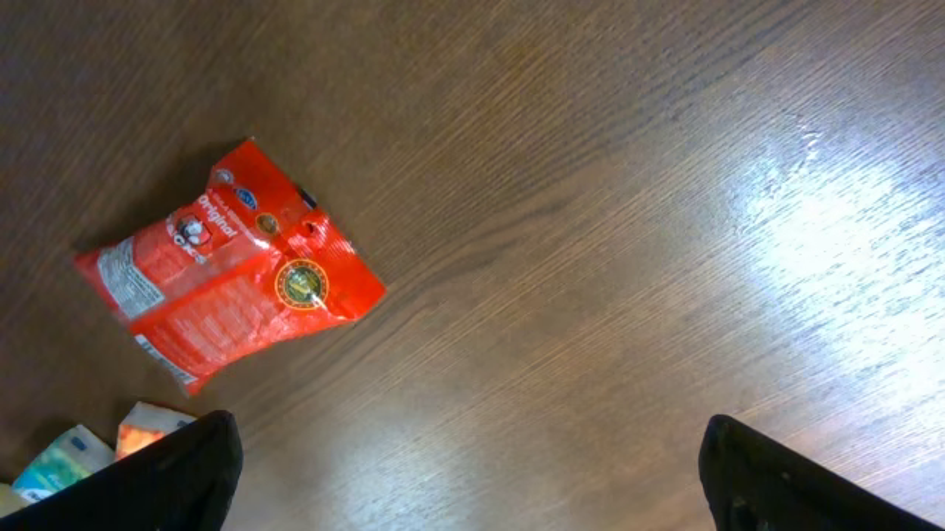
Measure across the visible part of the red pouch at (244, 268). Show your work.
Actual size ≈ 13.5 cm
Edges: (139, 341), (324, 214)
Apparent size = sqrt((324 - 139)^2 + (341 - 214)^2) = 224 px
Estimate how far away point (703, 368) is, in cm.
29.2
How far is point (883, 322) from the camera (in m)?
0.270
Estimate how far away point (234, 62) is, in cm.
24.7
